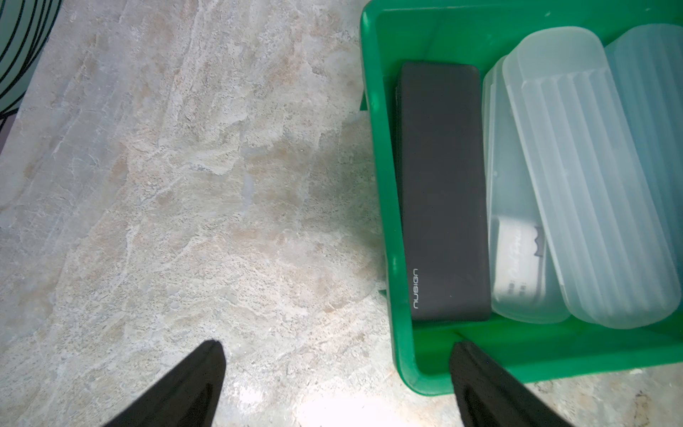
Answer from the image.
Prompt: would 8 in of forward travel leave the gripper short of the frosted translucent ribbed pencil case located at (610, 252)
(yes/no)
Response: no

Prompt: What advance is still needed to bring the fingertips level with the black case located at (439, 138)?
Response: roughly 13.7 cm

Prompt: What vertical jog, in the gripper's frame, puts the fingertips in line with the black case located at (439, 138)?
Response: 5.2 cm up

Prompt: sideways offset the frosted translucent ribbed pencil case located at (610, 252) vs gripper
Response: 21.0 cm to the right

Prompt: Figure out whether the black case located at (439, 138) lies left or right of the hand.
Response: right

